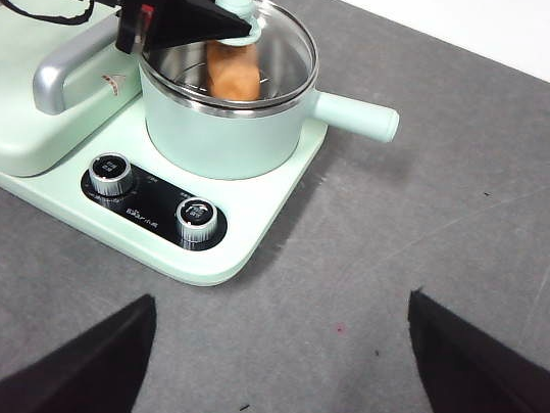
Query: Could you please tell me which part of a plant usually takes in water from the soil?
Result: The roots usually take in water from the soil.
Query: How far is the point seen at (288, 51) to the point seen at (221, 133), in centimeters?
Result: 11.3 cm
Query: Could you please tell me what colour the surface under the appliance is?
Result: The surface under the appliance is grey.
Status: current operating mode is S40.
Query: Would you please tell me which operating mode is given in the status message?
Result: The operating mode is S40.
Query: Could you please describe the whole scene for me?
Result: A pale green kitchen appliance with a pot on it sits on a grey surface. A black gripper reaches in from the top, near a rounded orange-brown item inside the pot. Dark, blurry shapes are visible at the lower left and lower right edges of the photo.
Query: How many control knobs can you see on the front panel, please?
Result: Two knobs.
